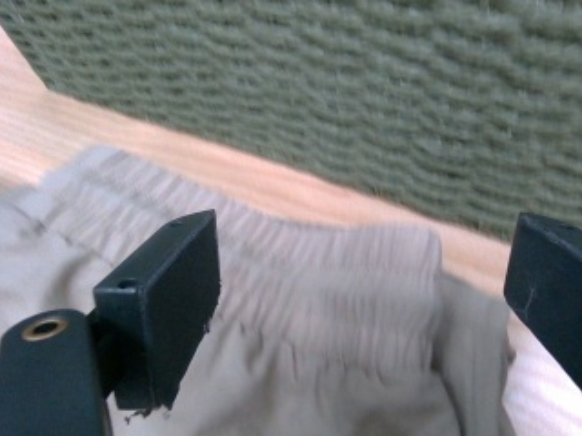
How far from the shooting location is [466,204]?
17.6 centimetres

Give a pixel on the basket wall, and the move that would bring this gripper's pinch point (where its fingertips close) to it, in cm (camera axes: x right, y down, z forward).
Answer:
(410, 100), offset (2.9, -5.3, 4.1)

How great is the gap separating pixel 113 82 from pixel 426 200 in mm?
203

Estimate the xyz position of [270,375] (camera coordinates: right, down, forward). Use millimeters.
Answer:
(-7, 55, 139)

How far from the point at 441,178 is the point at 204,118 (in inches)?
5.48

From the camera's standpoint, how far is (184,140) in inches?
10.02

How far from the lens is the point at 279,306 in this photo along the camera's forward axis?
0.161 m

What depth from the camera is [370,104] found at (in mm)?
164

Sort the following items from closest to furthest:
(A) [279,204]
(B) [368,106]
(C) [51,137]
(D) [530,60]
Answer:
(D) [530,60]
(B) [368,106]
(A) [279,204]
(C) [51,137]

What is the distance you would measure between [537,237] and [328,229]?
0.112 meters

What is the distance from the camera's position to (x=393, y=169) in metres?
0.185

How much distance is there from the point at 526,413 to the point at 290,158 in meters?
0.160

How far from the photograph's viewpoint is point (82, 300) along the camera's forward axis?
177 mm

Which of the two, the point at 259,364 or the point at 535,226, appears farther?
the point at 259,364

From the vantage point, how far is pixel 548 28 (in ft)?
0.356

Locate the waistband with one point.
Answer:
[375, 291]

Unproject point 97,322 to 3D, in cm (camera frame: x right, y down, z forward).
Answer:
(-3.2, 1.7, 6.8)

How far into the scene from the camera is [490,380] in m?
0.121

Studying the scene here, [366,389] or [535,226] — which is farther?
[366,389]
